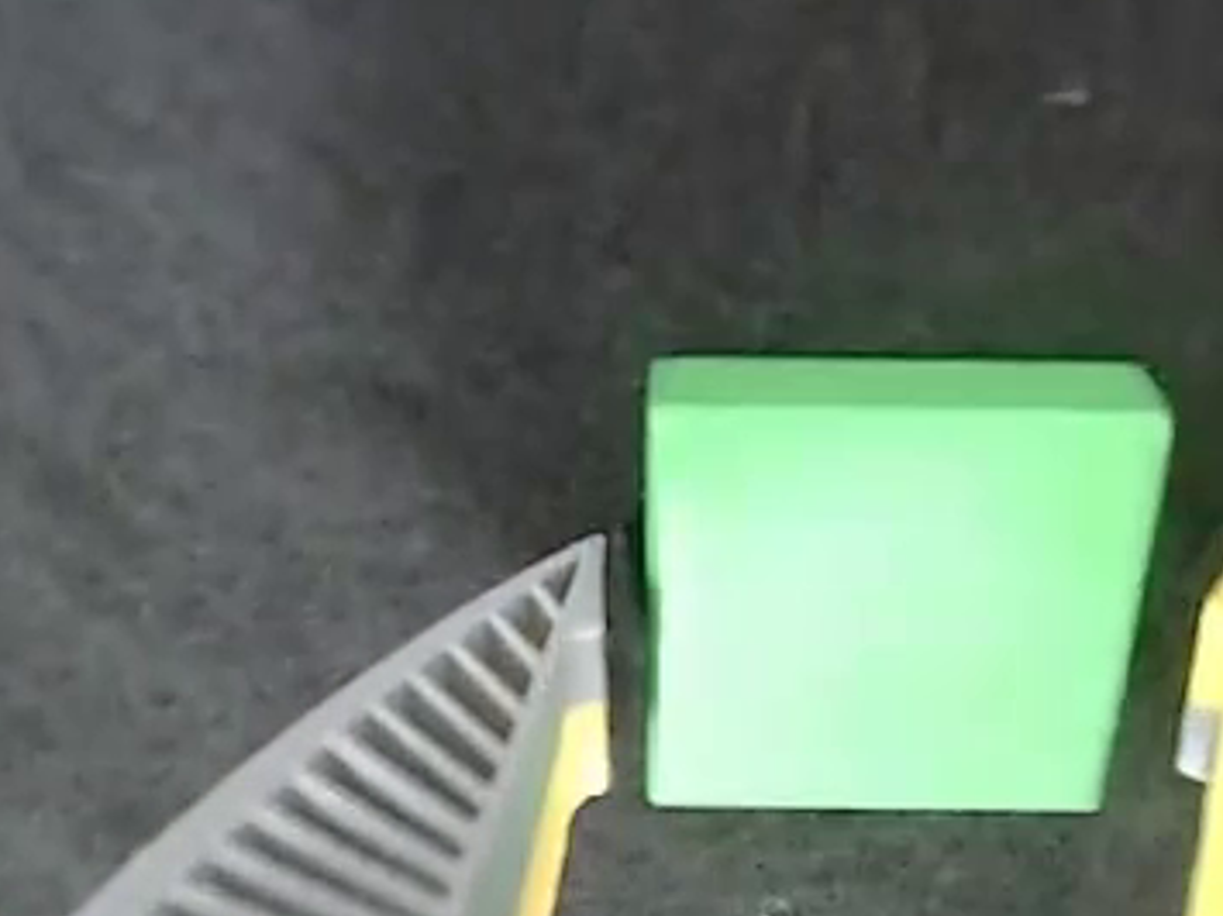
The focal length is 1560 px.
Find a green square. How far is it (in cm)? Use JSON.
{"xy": [897, 542], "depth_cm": 11.9}
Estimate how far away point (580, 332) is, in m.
0.116
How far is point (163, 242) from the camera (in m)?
0.112
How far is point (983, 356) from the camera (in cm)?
12.0
